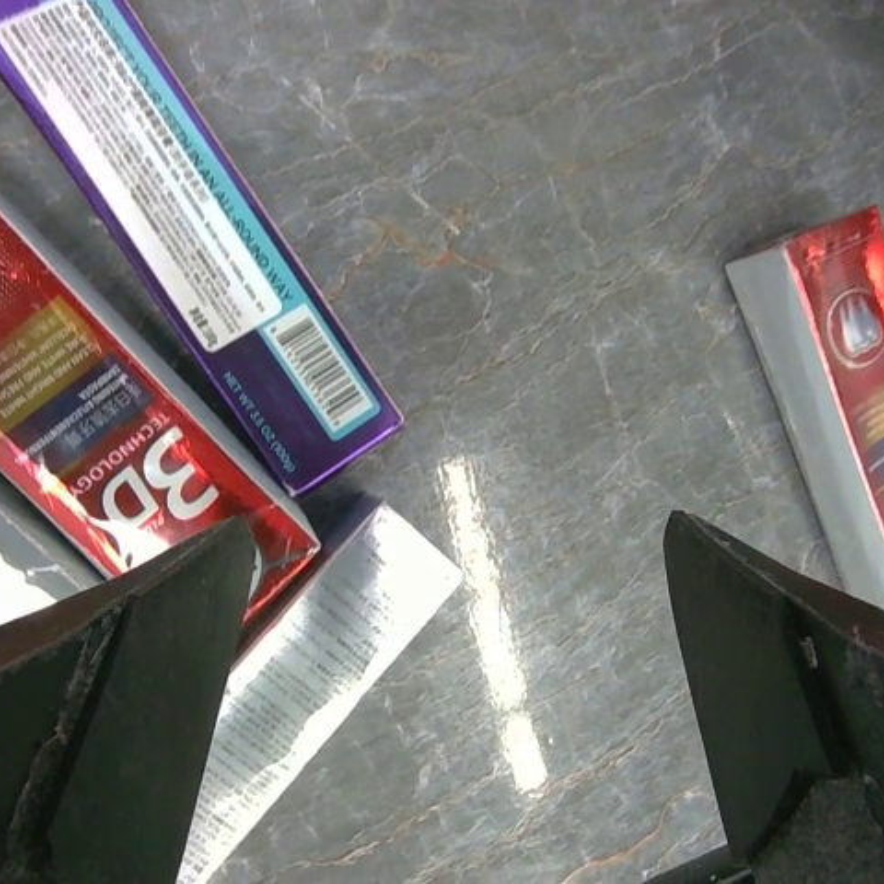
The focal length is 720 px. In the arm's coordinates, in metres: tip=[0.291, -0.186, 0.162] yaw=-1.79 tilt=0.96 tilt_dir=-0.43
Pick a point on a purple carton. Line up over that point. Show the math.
Purple carton: at (80, 63)
Where the gripper would land: (373, 512)
Error right in the picture ≈ -0.096 m
Error up in the picture ≈ 0.146 m
Picture right, in the arm's axes = (cos(yaw), sin(yaw)) = (cos(-1.79), sin(-1.79)) = (-0.217, -0.976)
Picture up, in the arm's axes = (-sin(yaw), cos(yaw)) = (0.976, -0.217)
Move = error right × picture right + error up × picture up = -0.096 × (-0.217, -0.976) + 0.146 × (0.976, -0.217) = (0.163, 0.062) m
New position = tip + move = (0.291, -0.186) + (0.163, 0.062) = (0.454, -0.124) m
Length of the move = √(0.163² + 0.062²) = 0.174 m
Lined up before the move (within 0.02 m)? 0.174 ≥ 0.02, so no
